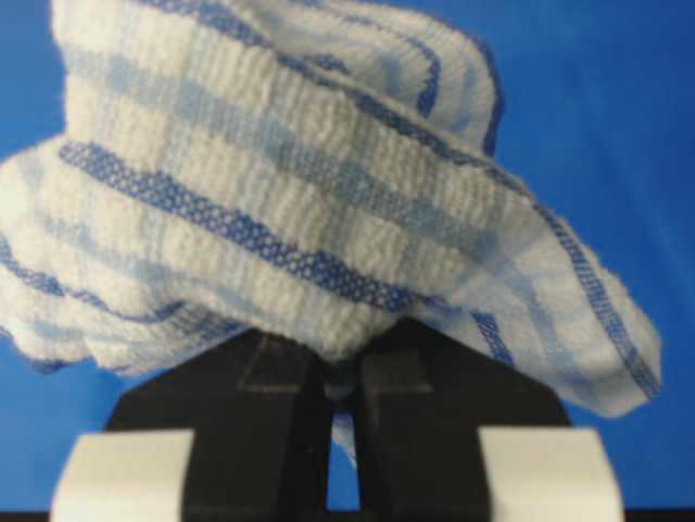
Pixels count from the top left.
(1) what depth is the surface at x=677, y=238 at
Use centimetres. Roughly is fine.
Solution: 36 centimeters.
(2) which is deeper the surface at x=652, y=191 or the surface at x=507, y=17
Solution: The surface at x=507, y=17.
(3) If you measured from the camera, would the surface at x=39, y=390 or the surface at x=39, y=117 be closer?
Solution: The surface at x=39, y=390.
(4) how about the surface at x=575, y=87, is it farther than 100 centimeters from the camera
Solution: No.
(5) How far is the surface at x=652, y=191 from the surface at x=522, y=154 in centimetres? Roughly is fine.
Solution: 7 centimeters.
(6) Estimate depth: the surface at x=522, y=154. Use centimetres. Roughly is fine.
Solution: 40 centimeters.
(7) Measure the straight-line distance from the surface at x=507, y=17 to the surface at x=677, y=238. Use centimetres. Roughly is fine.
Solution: 19 centimeters.
